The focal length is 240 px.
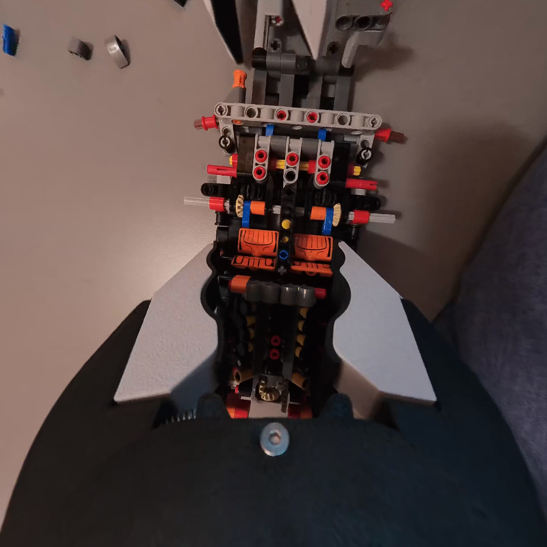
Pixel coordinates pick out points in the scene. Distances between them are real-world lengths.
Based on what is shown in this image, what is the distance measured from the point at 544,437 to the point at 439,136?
0.152m

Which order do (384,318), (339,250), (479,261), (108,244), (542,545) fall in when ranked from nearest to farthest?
(542,545) < (384,318) < (339,250) < (479,261) < (108,244)

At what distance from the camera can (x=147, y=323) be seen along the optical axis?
3.21 inches

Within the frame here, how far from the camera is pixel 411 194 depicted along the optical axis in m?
0.149

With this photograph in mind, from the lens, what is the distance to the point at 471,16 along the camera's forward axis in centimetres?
13.1

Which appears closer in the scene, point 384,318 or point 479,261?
point 384,318

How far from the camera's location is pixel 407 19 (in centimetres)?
13.5

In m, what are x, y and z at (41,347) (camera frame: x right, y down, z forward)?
(-0.183, 0.058, 0.198)

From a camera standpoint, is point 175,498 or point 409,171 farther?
point 409,171

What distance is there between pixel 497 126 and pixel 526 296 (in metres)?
0.101

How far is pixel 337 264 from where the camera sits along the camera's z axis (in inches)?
4.65

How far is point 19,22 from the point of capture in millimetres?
162

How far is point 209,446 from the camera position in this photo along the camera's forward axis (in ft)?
0.161

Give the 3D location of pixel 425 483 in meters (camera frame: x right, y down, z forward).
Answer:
(0.027, 0.037, 0.044)

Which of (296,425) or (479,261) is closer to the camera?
(296,425)

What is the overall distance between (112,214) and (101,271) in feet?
0.139

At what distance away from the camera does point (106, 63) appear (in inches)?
6.26

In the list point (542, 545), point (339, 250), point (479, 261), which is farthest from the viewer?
point (479, 261)

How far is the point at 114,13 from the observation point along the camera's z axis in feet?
0.504

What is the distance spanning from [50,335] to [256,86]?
23.4 centimetres

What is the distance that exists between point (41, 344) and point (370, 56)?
1.007ft

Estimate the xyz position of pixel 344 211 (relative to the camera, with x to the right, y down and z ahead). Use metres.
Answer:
(0.039, -0.034, 0.131)

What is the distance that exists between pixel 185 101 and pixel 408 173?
14.8cm
